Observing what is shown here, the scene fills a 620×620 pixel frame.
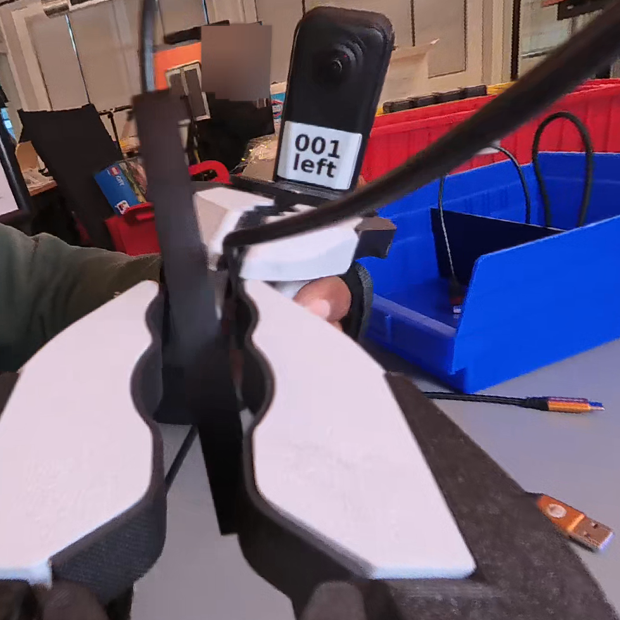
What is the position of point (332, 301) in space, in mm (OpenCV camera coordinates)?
(6, -3, 193)

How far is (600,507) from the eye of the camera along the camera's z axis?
280 mm

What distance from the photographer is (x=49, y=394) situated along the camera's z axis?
81mm

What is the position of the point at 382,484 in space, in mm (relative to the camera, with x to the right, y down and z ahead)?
(9, 25, 77)

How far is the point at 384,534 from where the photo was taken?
7.0 centimetres

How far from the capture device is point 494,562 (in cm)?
6.9

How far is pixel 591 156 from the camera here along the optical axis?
16.21 inches

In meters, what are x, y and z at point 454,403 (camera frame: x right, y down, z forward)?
(0.091, 0.064, 0.370)

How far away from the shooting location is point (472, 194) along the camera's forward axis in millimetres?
574

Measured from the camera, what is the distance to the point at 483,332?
352 millimetres

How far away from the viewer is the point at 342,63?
246 mm

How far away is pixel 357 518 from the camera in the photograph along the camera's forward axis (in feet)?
0.233
